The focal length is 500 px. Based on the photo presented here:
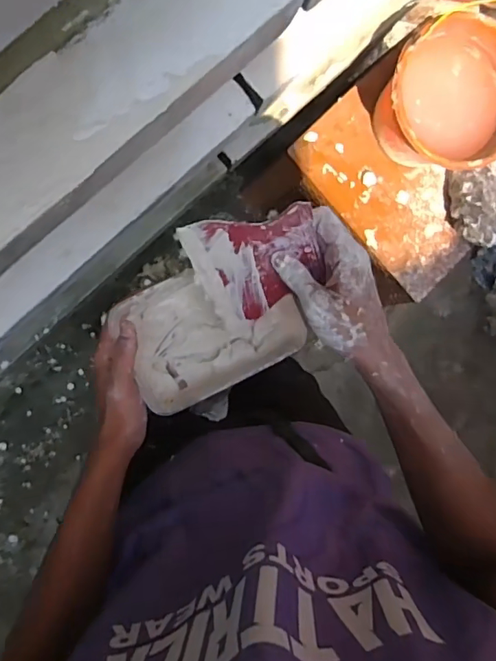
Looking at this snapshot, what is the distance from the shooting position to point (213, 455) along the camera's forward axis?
0.567 metres

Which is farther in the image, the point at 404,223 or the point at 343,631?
the point at 404,223

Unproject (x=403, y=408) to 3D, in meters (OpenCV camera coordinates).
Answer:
(0.129, 0.065, 0.417)

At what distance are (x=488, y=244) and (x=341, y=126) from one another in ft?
1.365

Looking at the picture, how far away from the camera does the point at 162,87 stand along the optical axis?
42.5 cm

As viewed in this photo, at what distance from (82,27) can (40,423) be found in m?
1.251

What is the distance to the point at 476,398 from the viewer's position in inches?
65.63

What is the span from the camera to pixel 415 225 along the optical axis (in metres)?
1.147

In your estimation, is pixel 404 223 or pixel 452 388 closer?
pixel 404 223

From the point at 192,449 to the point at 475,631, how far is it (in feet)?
1.195

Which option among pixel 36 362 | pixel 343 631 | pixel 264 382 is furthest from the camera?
pixel 36 362

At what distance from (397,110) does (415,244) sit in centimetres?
33.0

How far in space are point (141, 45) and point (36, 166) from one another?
0.134m

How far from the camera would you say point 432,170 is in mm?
1156

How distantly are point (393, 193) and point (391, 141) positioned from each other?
0.130 m

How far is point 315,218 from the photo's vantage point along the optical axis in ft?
1.360

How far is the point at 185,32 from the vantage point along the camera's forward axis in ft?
1.398

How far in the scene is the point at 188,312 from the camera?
517mm

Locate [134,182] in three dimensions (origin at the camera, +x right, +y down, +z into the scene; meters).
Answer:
(-0.159, -0.207, 0.704)

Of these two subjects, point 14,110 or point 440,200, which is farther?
point 440,200

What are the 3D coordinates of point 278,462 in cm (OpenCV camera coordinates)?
(3.1, 13.3, 50.5)

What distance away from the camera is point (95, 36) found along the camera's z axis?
0.410 metres

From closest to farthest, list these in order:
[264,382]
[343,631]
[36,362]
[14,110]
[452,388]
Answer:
[343,631], [14,110], [264,382], [36,362], [452,388]
